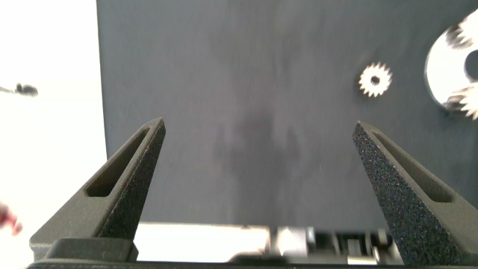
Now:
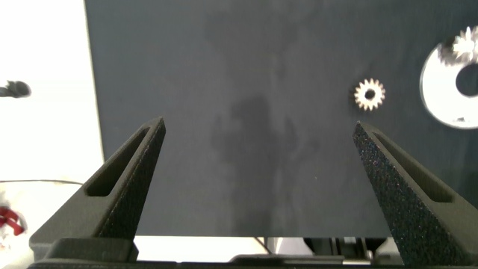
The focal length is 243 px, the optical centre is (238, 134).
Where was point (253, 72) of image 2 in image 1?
[258, 58]
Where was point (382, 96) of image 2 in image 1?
[388, 82]
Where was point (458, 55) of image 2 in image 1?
[464, 40]
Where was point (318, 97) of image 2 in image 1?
[323, 84]
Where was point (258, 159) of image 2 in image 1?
[261, 146]
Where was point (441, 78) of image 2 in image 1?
[447, 65]
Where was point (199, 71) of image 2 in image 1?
[205, 57]
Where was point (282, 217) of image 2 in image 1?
[286, 206]
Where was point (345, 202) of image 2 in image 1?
[350, 192]
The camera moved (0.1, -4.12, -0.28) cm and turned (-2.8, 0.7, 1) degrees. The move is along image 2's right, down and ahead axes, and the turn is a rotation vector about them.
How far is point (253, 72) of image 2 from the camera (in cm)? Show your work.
Same point in image 1: (258, 58)
Lens distortion: small
Without the rotation = (258, 58) rotated by (2.8, -0.7, -1) degrees = (254, 45)
Shift in y = 45 − 72 = -27 px
Pixels from centre = 45 − 134 = -89 px
Depth = (focal length × move down − pixels from centre × move ahead) ÷ shift = (243 × (-4.12) − (-89) × (-0.28)) ÷ (-27) = (-1001.16 − 24.92) ÷ (-27) = -1026.08 ÷ (-27) = 38.0 cm
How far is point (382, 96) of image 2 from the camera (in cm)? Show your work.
Same point in image 1: (388, 82)
Lens distortion: small
Without the rotation = (388, 82) rotated by (2.8, -0.7, -1) degrees = (385, 67)
Shift in y = 67 − 96 = -29 px
Pixels from centre = 67 − 134 = -67 px
Depth = (focal length × move down − pixels from centre × move ahead) ÷ shift = (243 × (-4.12) − (-67) × (-0.28)) ÷ (-29) = (-1001.16 − 18.76) ÷ (-29) = -1019.92 ÷ (-29) = 35.2 cm
